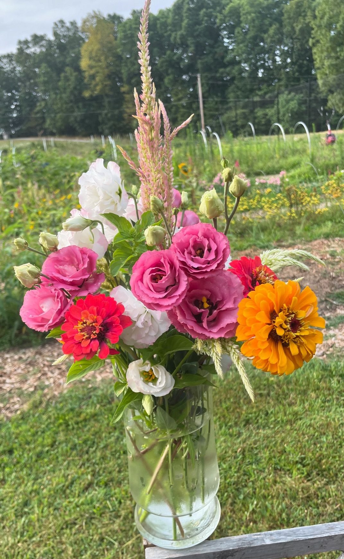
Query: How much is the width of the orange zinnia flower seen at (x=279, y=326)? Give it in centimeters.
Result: 9.5 centimeters
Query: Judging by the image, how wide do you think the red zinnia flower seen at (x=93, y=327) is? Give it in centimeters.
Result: 7.9 centimeters
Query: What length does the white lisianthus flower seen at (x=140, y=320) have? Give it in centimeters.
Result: 7.7 centimeters
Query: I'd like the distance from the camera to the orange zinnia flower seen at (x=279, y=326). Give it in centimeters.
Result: 51.7 centimeters
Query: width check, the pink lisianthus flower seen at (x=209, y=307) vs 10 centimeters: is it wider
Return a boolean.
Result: False
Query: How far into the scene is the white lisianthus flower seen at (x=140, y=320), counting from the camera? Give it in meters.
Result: 0.576 meters
